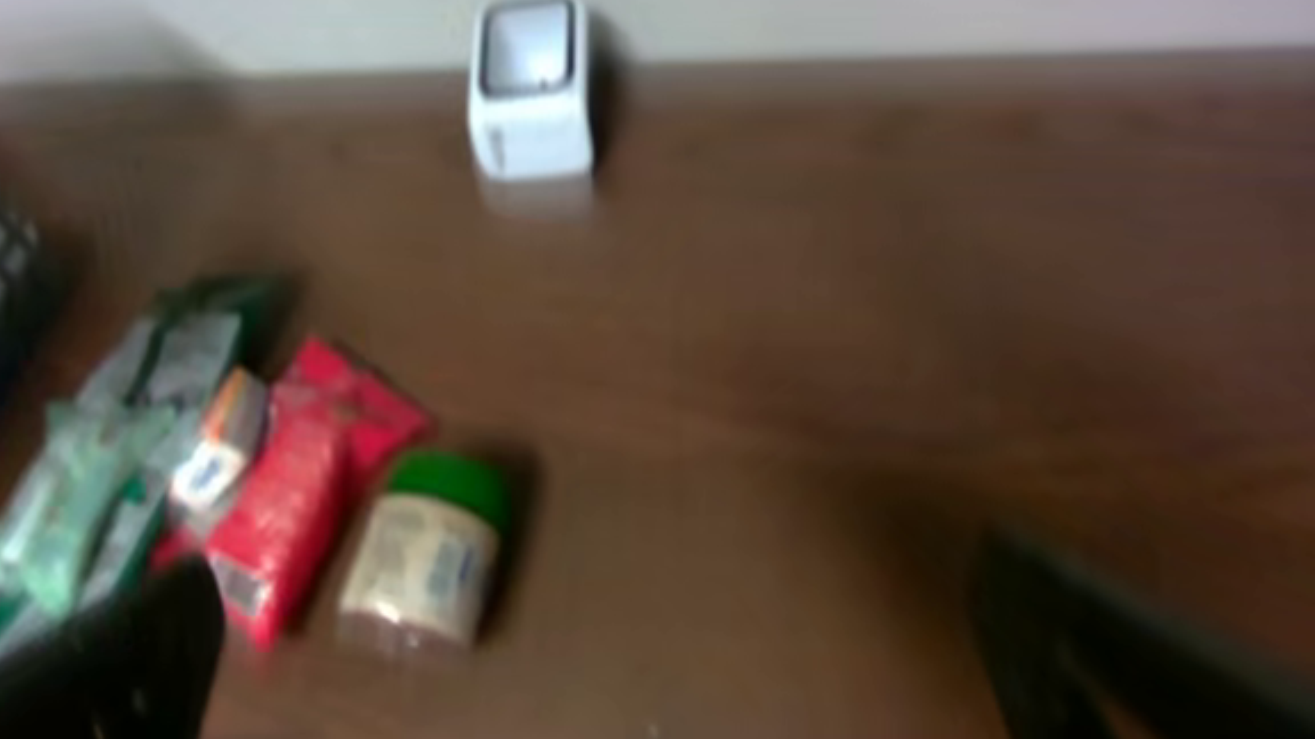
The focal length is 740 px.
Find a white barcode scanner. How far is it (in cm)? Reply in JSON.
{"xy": [530, 35], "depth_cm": 53.7}
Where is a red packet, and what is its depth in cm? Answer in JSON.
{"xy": [343, 420], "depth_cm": 42.3}
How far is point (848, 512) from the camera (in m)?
0.380
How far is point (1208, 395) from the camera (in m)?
0.375
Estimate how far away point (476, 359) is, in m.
0.482
